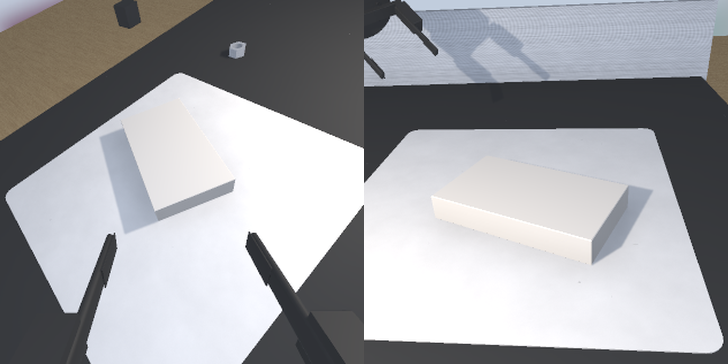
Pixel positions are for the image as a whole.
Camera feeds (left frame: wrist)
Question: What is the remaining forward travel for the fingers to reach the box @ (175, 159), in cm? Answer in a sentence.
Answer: The remaining forward travel before the fingers are even with the box @ (175, 159) is 20.1 cm.

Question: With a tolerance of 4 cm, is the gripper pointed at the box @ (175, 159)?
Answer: Yes

